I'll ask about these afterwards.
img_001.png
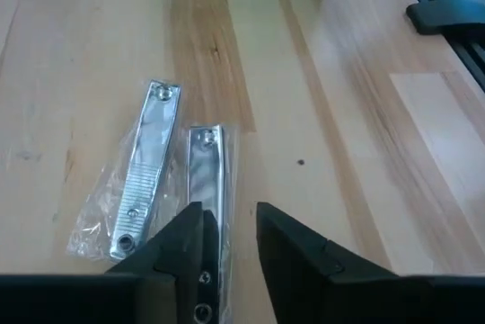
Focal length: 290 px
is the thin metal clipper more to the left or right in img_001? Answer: left
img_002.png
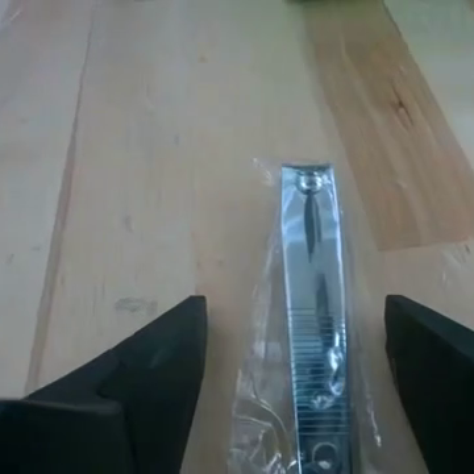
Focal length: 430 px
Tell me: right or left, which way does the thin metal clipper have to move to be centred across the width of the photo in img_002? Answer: left
